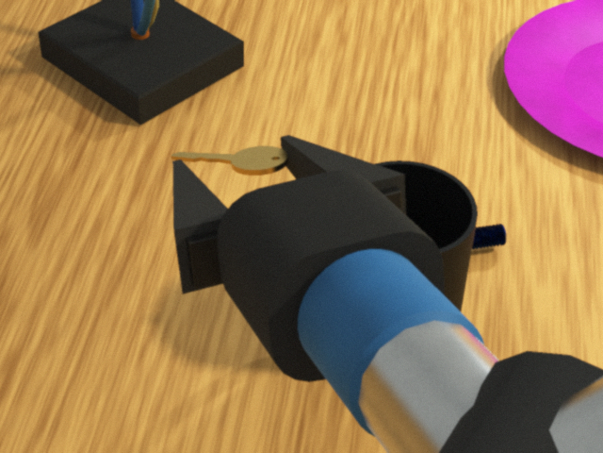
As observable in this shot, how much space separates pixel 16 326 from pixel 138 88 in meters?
0.23

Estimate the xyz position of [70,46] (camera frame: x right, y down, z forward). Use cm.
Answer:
(-18.9, -14.7, 97.7)

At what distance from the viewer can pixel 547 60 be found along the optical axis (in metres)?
1.01

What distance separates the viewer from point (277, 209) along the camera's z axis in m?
0.47

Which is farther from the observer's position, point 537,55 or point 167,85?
point 537,55

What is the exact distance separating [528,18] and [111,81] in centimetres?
38.1

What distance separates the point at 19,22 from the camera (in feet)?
3.45

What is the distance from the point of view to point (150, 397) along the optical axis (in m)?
0.75

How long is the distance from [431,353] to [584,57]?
0.70m

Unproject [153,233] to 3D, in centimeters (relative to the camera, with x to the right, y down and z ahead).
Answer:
(-10.7, 0.5, 86.1)

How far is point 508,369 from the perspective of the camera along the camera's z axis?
0.36m

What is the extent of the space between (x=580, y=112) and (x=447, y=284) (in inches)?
12.14

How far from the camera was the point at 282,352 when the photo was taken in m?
0.45

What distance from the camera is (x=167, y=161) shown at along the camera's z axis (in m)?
0.92

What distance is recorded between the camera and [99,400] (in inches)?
29.52

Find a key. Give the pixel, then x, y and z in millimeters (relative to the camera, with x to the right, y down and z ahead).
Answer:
(243, 159), at (-28, -32, 579)

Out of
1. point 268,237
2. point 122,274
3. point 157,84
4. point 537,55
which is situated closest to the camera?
point 268,237

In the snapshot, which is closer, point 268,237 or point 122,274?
point 268,237
